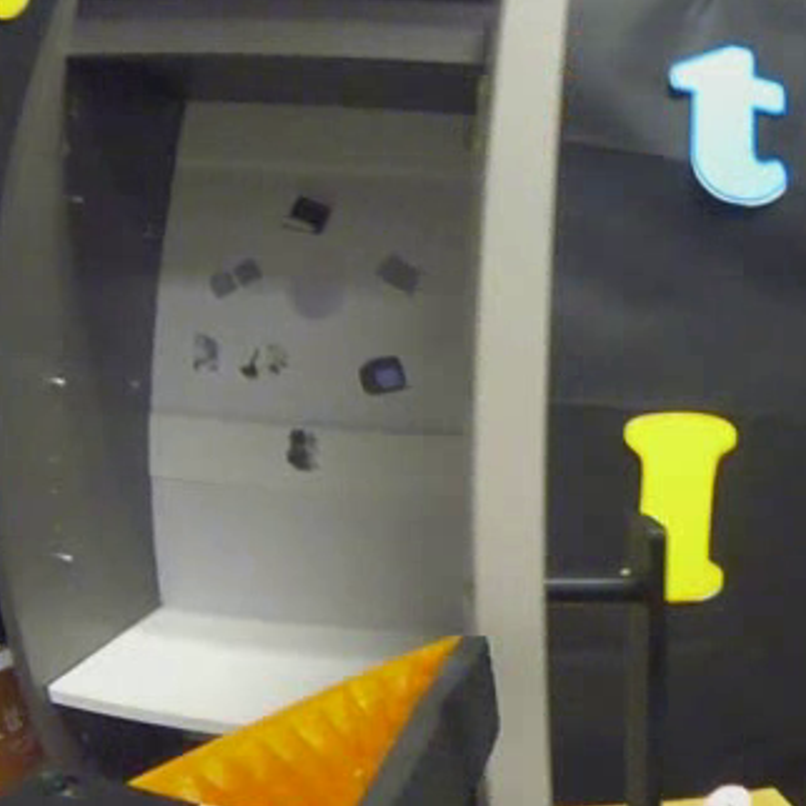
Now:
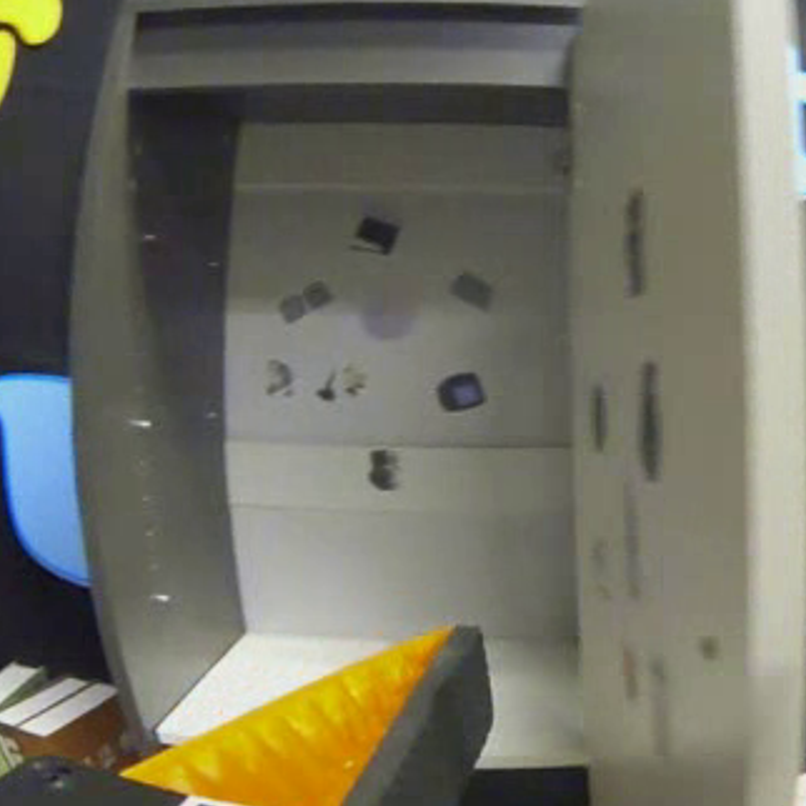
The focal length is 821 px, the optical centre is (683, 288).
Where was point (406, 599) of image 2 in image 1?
[319, 582]
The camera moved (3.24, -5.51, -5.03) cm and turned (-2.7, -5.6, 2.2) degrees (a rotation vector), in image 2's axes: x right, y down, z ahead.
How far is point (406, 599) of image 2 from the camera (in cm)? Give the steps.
Same point in image 1: (319, 582)
Lens distortion: too large to triangulate
Depth by eye: about 73.7 cm
